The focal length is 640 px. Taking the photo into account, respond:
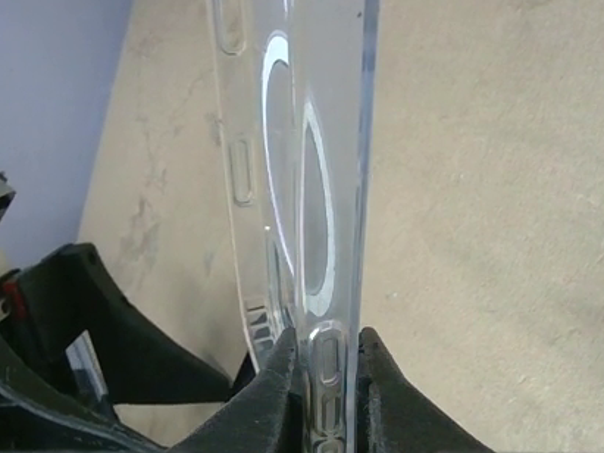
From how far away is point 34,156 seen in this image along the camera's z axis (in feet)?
2.33

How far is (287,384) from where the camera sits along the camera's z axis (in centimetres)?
10.4

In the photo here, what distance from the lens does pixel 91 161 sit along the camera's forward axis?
29.12 inches

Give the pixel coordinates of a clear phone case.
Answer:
[306, 134]

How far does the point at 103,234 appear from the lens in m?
0.65

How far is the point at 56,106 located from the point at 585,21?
0.61 metres

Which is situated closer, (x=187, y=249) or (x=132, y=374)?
(x=132, y=374)

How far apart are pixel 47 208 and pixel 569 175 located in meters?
0.65

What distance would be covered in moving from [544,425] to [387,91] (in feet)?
0.54

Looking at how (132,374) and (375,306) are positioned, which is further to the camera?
(132,374)

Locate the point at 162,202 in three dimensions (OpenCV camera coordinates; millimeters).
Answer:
(-110, -18, 519)

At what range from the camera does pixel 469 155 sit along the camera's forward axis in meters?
0.25

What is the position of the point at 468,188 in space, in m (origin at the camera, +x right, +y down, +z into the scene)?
(0.064, -0.014, 0.244)

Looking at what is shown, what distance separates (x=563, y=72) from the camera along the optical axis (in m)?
0.22

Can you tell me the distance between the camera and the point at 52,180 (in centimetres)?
72.9

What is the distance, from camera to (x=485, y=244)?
232mm

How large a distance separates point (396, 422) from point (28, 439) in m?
0.25

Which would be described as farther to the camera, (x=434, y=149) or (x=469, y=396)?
(x=434, y=149)
